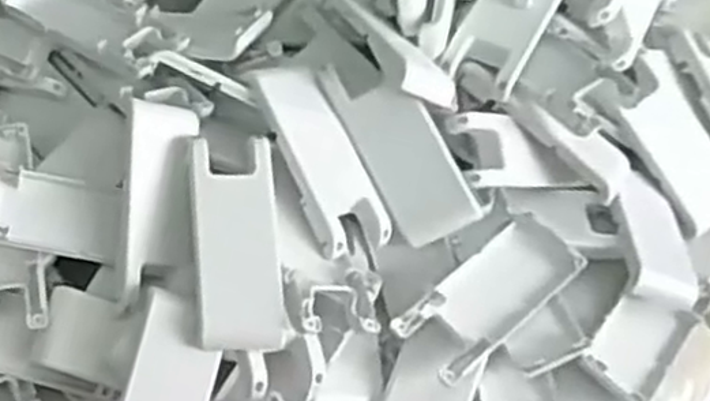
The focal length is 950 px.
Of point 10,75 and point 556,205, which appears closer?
point 10,75

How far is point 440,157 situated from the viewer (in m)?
0.481

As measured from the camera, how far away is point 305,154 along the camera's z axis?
0.462 meters

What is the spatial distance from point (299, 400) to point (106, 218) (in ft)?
0.407

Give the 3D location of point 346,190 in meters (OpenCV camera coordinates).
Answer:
(-0.005, -0.005, 0.469)

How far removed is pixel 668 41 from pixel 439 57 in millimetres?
158

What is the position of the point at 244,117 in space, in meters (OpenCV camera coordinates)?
(-0.055, -0.041, 0.467)

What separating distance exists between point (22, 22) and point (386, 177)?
0.203 metres

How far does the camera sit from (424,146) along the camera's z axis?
0.481m

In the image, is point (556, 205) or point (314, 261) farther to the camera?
point (556, 205)

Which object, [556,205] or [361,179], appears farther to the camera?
[556,205]

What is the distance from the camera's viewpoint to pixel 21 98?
0.480 metres

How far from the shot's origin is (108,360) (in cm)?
41.6

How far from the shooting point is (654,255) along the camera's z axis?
53.0 centimetres

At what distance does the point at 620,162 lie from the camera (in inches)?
20.95

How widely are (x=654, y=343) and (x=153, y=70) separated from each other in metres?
0.286

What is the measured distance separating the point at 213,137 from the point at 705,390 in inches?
11.04

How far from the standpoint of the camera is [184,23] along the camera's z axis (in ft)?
1.722

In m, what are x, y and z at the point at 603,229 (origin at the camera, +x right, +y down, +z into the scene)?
(0.127, 0.015, 0.537)

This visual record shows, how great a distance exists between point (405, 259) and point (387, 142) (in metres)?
0.060

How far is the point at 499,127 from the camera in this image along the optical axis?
1.647ft
